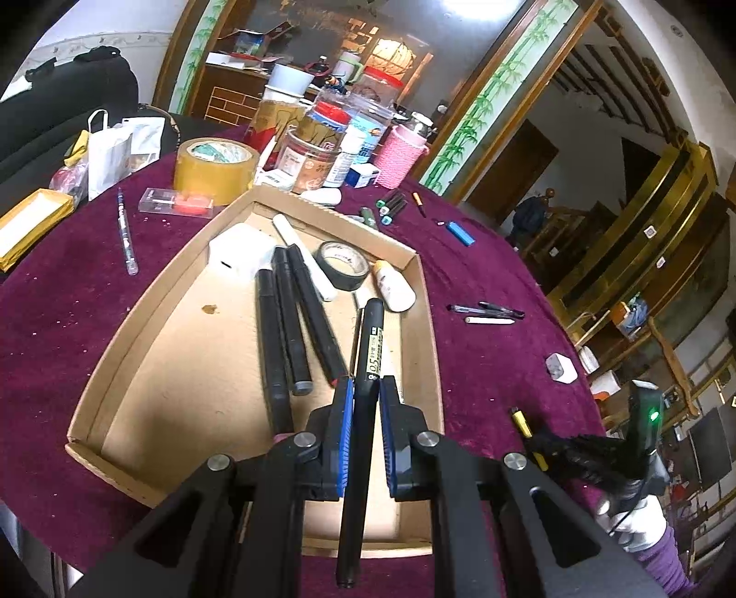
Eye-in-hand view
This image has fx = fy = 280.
[request] Rotate the picture so its left edge becomes the top. Is the brown tape roll now below or above the pink cup?
[reply] above
[request] Suppose a light puff of air blows the brown tape roll slightly toward the camera's right. Do the brown tape roll and the small white bottle at <393, 285> end up closer together or further apart?
[reply] closer together
[request] Should a planner that only sees the left half of the picture be able to grasp the cardboard tray at <138, 336>?
[reply] yes
[request] On which side should I place a label so it stays clear of the cardboard tray at <138, 336>, right or left?
[reply] right
